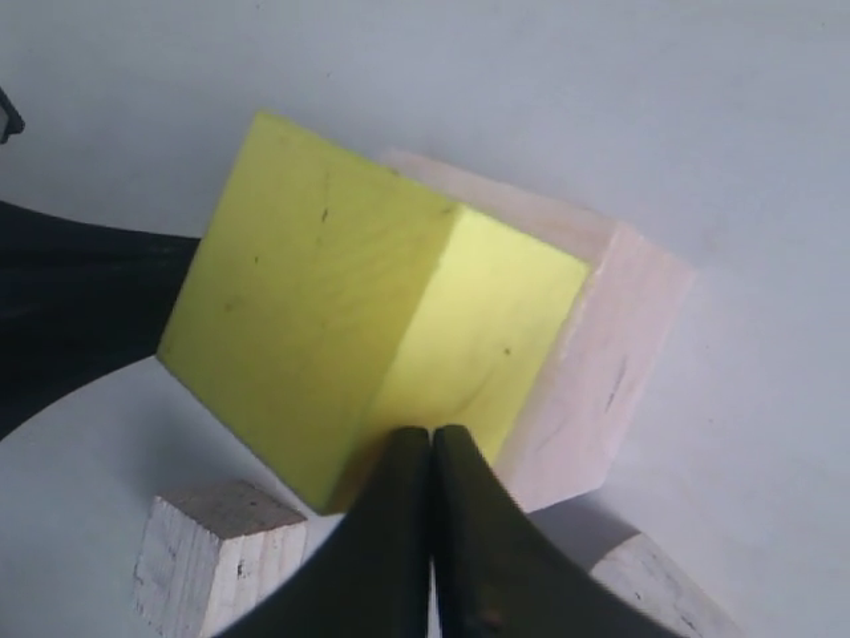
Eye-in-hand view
If the small wooden cube at column 222, row 545 and the yellow cube at column 352, row 306 were accidentally swapped, on which side of the yellow cube at column 352, row 306 would the small wooden cube at column 222, row 545 then be, right or left?

right

If y grows downward from the top of the photo, does the yellow cube at column 352, row 306 have a bigger y than the small wooden cube at column 222, row 545?

no

If I push the small wooden cube at column 222, row 545 from its right side, will it move toward the centre or away from the centre of the photo?

away from the centre

